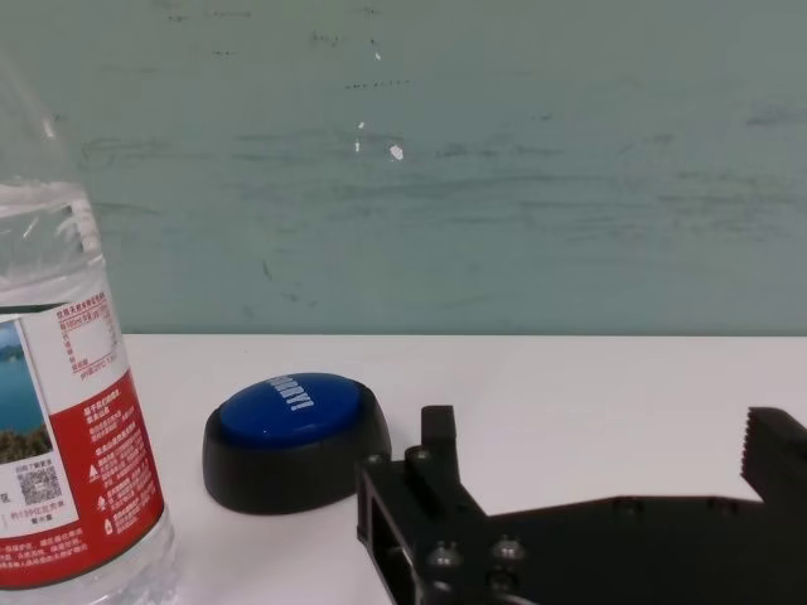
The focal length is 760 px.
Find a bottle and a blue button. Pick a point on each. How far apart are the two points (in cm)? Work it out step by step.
Bottle: at (85, 523), depth ≈ 23.4 cm
Blue button: at (290, 410), depth ≈ 33.5 cm
Difference across the image ≈ 5.0 cm
Depth difference = 33.5 - 23.4 = 10.1 cm
Distance = sqrt(difference across the image^2 + depth difference^2) = sqrt(5.0^2 + 10.1^2) = 11.3 cm
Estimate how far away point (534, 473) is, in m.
0.34
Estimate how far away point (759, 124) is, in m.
0.43
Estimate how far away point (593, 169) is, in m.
0.46
